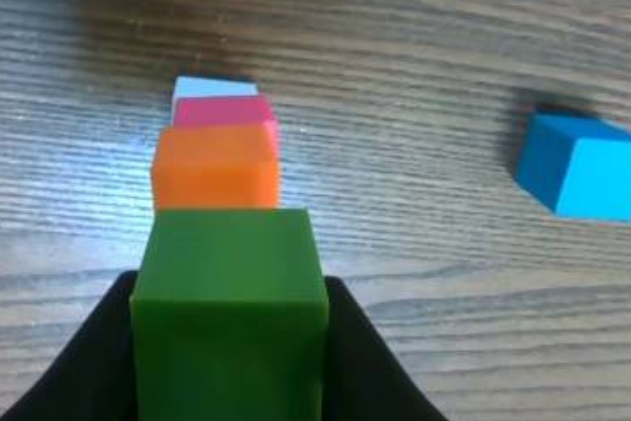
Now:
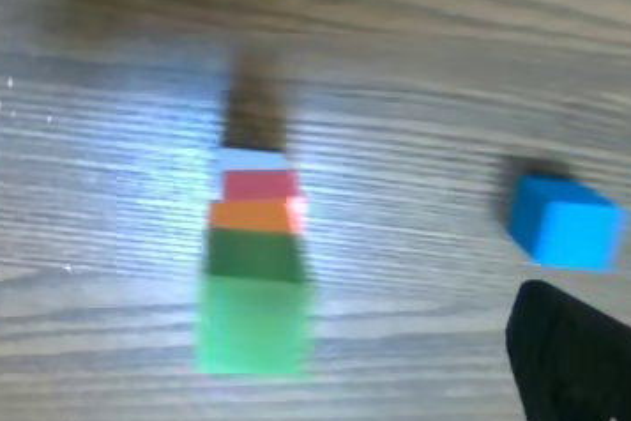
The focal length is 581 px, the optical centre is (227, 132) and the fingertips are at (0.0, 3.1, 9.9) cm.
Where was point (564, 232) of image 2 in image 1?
[592, 173]
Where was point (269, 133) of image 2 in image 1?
[236, 59]
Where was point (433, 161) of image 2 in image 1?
[432, 95]
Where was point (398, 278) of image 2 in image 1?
[391, 235]
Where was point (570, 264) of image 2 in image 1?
[593, 216]
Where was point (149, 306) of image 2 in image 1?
[93, 272]
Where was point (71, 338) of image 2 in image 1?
[0, 311]
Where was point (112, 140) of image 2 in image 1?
[43, 67]
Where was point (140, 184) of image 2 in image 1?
[80, 123]
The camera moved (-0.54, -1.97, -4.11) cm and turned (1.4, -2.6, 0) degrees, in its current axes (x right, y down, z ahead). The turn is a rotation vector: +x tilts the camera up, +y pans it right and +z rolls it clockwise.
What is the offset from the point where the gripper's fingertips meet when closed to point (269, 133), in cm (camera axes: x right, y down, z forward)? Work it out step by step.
In image 1: (236, 59)
Lens distortion: small
Corrected for the turn = (236, 59) rotated by (-1.4, 2.6, 0) degrees = (262, 73)
Disparity in y = 73 − 133 = -60 px
Pixels from centre = 73 − 132 = -59 px
Depth = (focal length × move down − pixels from centre × move ahead) / disparity = (581 × (-1.97) − (-59) × (-4.11)) / (-60) = (-1144.57 − 242.49) / (-60) = -1387.06 / (-60) = 23.1 cm
Right of the camera = (x − centre x) × depth / focal length = (269 − 227) × 23.1 / 581 = 1.7 cm
Down from the camera = (y − centre y) × depth / focal length = (133 − 132) × 23.1 / 581 = 0.0 cm
Offset = (right, down, depth) − fingertips = (1.7, 0.0, 23.1) − (0.0, 3.1, 9.9) = (1.7, -3.1, 13.2) cm
Between the fingers? no
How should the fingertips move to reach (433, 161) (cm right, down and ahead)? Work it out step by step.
In image 1: (432, 95)
Lens distortion: small
Corrected for the turn = (432, 95) rotated by (-1.4, 2.6, 0) degrees = (462, 109)
Disparity in y = 109 − 161 = -52 px
Pixels from centre = 109 − 132 = -23 px
Depth = (focal length × move down − pixels from centre × move ahead) / disparity = (581 × (-1.97) − (-23) × (-4.11)) / (-52) = (-1144.57 − 94.53) / (-52) = -1239.1 / (-52) = 23.8 cm
Right of the camera = (x − centre x) × depth / focal length = (433 − 227) × 23.8 / 581 = 8.4 cm
Down from the camera = (y − centre y) × depth / focal length = (161 − 132) × 23.8 / 581 = 1.2 cm
Offset = (right, down, depth) − fingertips = (8.4, 1.2, 23.8) − (0.0, 3.1, 9.9) = (8.4, -1.9, 13.9) cm
Between the fingers? no
